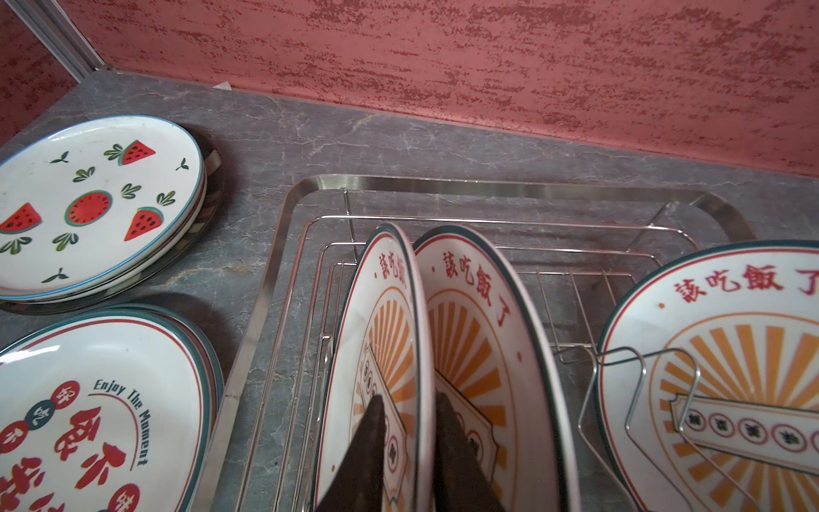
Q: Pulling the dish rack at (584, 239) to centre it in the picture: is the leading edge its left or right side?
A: left
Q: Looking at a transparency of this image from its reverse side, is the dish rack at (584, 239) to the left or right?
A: left
